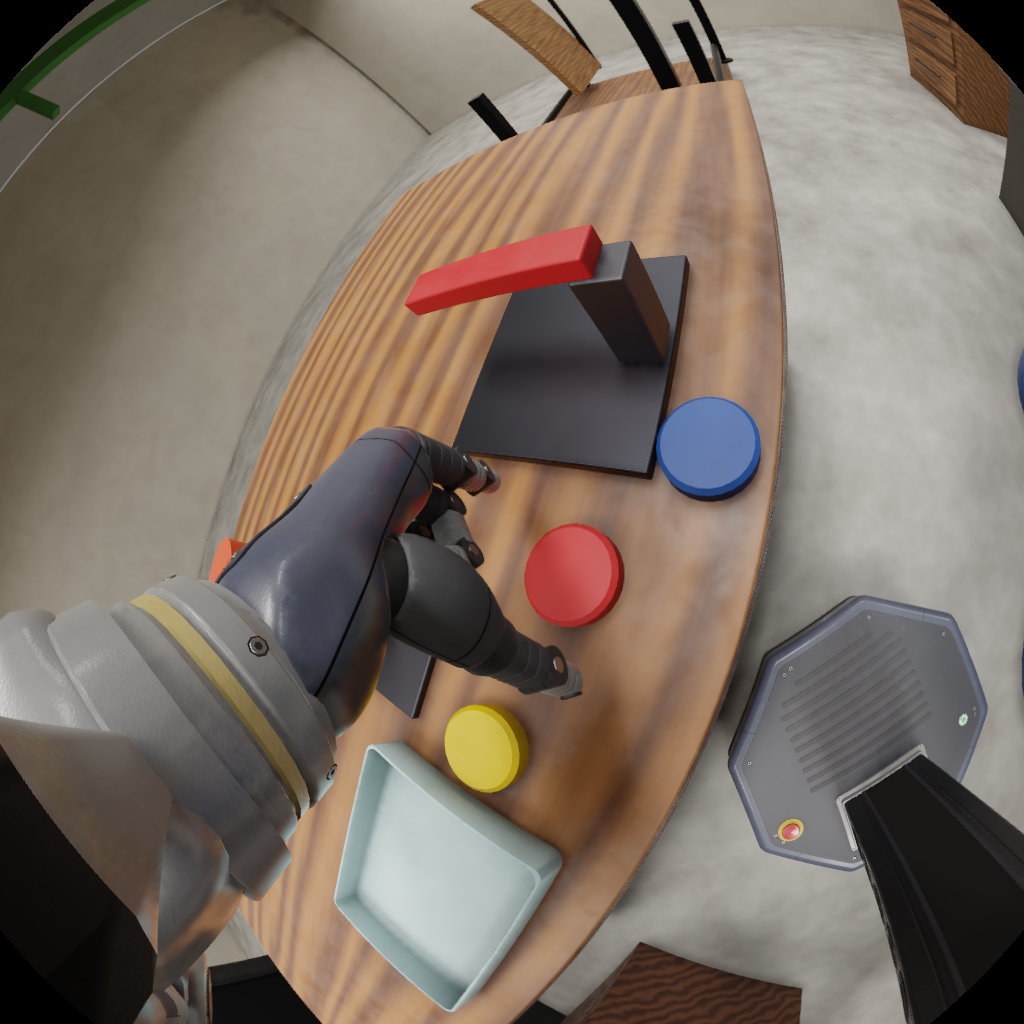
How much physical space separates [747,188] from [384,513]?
0.396 m

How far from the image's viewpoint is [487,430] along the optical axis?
29.1cm

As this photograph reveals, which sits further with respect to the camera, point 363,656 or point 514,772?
point 514,772

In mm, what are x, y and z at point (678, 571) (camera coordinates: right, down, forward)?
(89, 32, 199)

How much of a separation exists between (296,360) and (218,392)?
1.178 meters

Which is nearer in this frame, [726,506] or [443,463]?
[443,463]

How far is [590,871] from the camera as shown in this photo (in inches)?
6.51

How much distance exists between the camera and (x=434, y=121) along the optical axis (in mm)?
3959

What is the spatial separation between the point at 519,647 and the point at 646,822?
0.480ft

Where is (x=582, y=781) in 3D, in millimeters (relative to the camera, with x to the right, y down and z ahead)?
(40, 155, 190)

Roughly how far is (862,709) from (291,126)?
6.647 meters

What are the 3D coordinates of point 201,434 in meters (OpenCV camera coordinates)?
(-3.307, -0.825, 3.289)

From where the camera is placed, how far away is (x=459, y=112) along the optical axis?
3.745 metres

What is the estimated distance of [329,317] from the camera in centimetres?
65.1

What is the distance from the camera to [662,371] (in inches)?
8.75

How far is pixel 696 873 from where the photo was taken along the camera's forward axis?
619 millimetres

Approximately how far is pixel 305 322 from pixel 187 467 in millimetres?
1993

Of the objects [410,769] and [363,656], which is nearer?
[363,656]

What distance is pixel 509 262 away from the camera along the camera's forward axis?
19.0 centimetres

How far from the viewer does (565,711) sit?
0.210 metres

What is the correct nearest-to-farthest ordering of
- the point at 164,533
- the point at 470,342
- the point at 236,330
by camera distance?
the point at 470,342 < the point at 164,533 < the point at 236,330

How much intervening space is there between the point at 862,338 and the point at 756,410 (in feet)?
3.556

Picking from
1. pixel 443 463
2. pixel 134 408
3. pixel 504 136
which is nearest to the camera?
pixel 443 463
